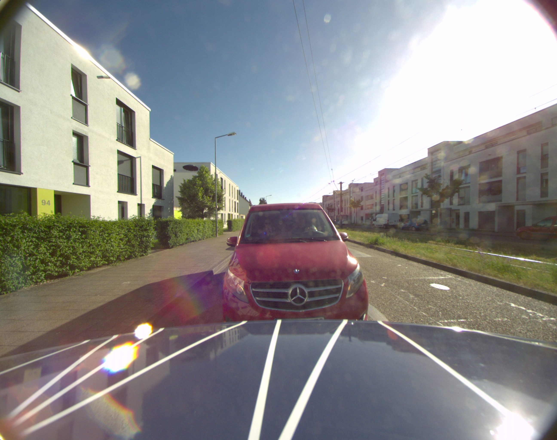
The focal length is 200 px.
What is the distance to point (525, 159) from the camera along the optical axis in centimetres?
1993

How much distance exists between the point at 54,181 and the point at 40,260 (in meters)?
5.64

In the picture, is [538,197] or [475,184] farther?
[475,184]

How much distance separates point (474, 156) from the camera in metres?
25.1

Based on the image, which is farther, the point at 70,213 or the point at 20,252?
the point at 70,213

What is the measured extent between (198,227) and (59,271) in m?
8.38

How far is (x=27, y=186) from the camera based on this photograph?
6.93m

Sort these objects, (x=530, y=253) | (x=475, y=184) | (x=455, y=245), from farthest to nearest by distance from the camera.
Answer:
(x=475, y=184)
(x=455, y=245)
(x=530, y=253)

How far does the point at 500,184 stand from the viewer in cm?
2335

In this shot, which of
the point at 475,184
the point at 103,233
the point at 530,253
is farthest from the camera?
the point at 475,184

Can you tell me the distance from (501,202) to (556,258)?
21227mm

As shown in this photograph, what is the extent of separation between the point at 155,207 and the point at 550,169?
34.8 meters

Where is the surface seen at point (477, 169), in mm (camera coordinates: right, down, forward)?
(24993, -6635, 24728)

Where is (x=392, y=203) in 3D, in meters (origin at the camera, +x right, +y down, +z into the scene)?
(24.66, -4.14, 42.74)

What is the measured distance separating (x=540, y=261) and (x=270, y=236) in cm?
1021

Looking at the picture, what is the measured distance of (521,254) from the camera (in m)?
9.02

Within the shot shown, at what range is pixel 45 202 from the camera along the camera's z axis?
744 cm

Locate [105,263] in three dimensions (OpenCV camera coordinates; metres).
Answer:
(-5.33, 1.25, 5.99)

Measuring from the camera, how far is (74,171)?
8.59m

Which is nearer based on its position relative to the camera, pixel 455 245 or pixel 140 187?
pixel 455 245

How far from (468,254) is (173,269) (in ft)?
40.7

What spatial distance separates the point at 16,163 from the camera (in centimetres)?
668

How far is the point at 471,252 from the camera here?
9324 millimetres
